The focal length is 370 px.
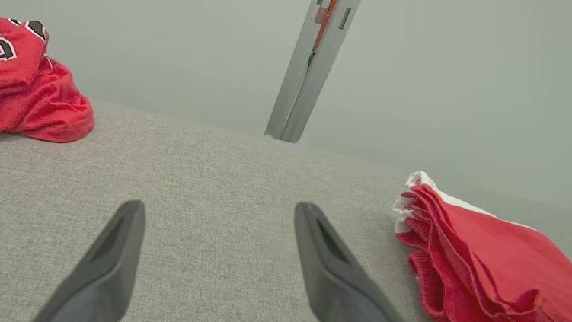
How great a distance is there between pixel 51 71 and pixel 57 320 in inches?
12.59

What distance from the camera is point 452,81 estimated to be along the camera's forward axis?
0.78 meters

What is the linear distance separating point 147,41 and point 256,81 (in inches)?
8.27

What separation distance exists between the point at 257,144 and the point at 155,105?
36.4 cm

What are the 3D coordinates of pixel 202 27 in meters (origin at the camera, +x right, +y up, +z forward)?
(-0.144, 0.233, 0.650)

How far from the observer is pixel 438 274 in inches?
10.42

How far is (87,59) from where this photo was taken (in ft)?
2.08

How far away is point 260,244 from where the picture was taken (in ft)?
0.86

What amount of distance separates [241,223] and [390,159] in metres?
0.62

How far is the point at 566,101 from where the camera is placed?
83.9 centimetres

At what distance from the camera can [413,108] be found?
0.80 metres

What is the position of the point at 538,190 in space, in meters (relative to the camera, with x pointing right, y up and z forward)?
(0.562, -0.071, 0.949)

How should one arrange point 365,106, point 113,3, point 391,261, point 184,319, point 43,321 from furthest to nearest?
1. point 365,106
2. point 113,3
3. point 391,261
4. point 184,319
5. point 43,321

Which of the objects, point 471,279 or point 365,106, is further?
point 365,106

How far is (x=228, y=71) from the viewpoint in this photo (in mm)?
696

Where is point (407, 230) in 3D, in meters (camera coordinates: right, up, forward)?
(0.097, -0.057, 0.325)

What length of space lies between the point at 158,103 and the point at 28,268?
1.833 ft

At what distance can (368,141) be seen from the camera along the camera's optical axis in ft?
2.68

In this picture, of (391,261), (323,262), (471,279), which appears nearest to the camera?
(323,262)

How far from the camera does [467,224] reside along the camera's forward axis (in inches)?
12.17

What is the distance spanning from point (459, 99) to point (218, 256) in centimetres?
69.7

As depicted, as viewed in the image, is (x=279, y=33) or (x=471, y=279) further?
(x=279, y=33)

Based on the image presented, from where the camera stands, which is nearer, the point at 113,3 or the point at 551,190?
the point at 113,3
